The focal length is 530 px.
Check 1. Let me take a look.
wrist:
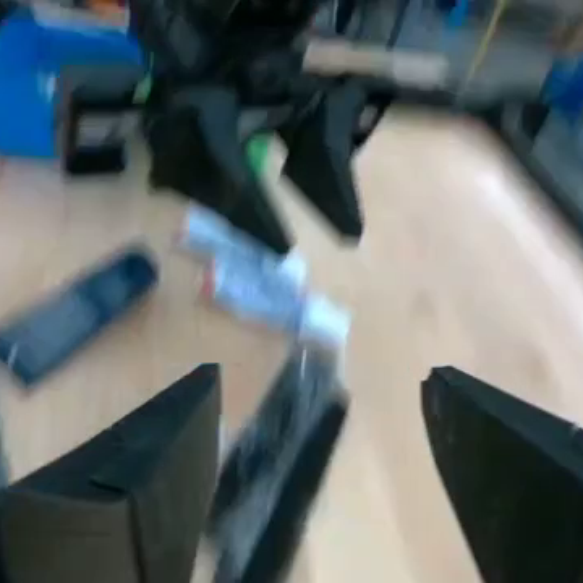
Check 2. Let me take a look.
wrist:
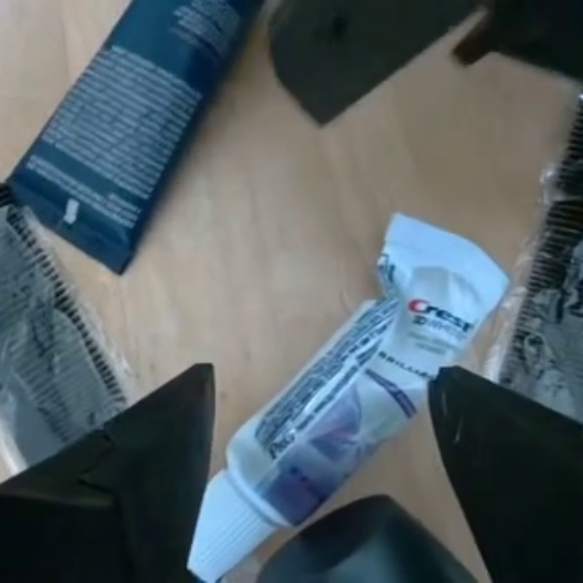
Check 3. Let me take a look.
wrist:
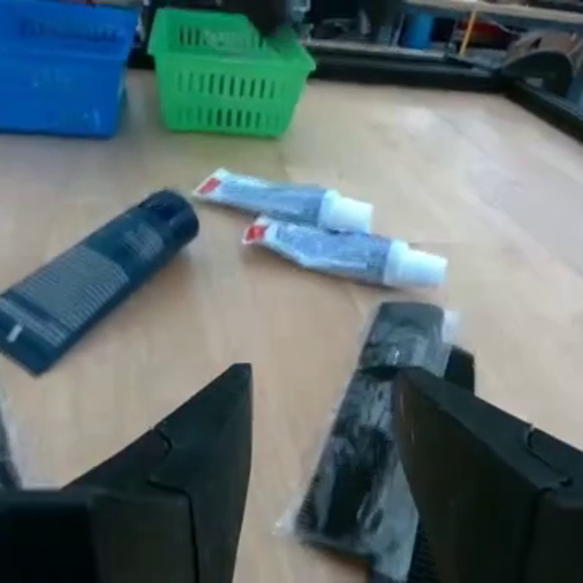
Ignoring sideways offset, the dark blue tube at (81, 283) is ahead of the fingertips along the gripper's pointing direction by 10 centimetres.
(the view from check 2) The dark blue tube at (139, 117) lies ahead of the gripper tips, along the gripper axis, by 5 centimetres.
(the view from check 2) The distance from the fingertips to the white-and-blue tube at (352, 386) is 1 centimetre.
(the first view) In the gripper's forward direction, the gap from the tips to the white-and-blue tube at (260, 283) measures 22 centimetres.
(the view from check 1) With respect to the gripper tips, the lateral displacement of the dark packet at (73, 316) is 12 centimetres to the left.
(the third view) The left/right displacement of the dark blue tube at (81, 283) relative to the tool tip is 9 centimetres to the left.
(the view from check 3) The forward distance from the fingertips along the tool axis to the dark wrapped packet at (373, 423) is 6 centimetres.
